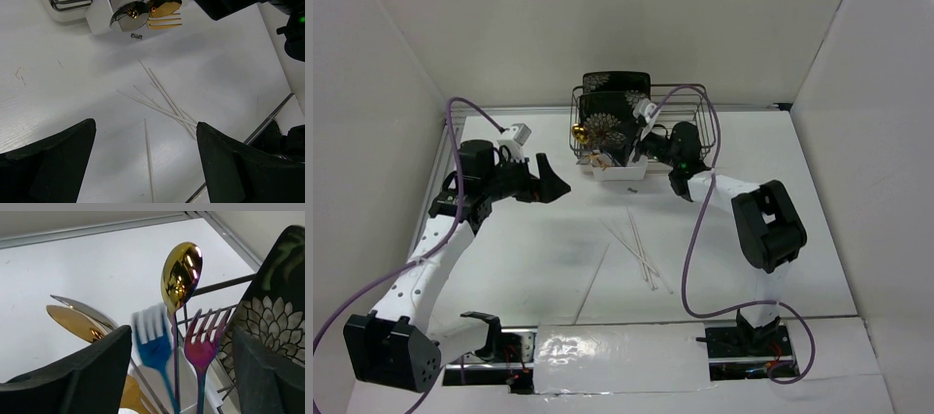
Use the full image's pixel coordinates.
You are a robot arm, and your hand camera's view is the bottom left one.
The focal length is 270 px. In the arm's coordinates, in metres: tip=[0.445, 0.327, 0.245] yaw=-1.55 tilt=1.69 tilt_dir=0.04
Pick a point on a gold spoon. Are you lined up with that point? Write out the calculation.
Gold spoon: pixel (181, 276)
Where the gripper would land, going straight down: (168, 412)
Gap right in the image ≈ 0.000 m
Gap up in the image ≈ 0.068 m
Image right, in the arm's axes = (cos(yaw), sin(yaw)) = (cos(-1.55), sin(-1.55)) = (0.021, -1.000)
Image up, in the arm's axes = (-sin(yaw), cos(yaw)) = (1.000, 0.021)
Move = gap right × image right + gap up × image up = 0.000 × (0.021, -1.000) + 0.068 × (1.000, 0.021) = (0.068, 0.001) m
New position = tip + move = (0.445, 0.327) + (0.068, 0.001) = (0.513, 0.328) m
Distance to move = √(0.068² + 0.001²) = 0.068 m
Lined up (within 0.02 m)? 0.068 ≥ 0.02, so no
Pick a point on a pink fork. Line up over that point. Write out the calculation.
Pink fork: pixel (200, 342)
Where the gripper would land, going straight down: (168, 412)
Gap right in the image ≈ 0.016 m
Gap up in the image ≈ 0.022 m
Image right, in the arm's axes = (cos(yaw), sin(yaw)) = (cos(-1.55), sin(-1.55)) = (0.021, -1.000)
Image up, in the arm's axes = (-sin(yaw), cos(yaw)) = (1.000, 0.021)
Move = gap right × image right + gap up × image up = 0.016 × (0.021, -1.000) + 0.022 × (1.000, 0.021) = (0.022, -0.016) m
New position = tip + move = (0.445, 0.327) + (0.022, -0.016) = (0.467, 0.311) m
Distance to move = √(0.022² + (-0.016)²) = 0.027 m
Lined up to begin with (within 0.02 m)? 0.027 ≥ 0.02, so no
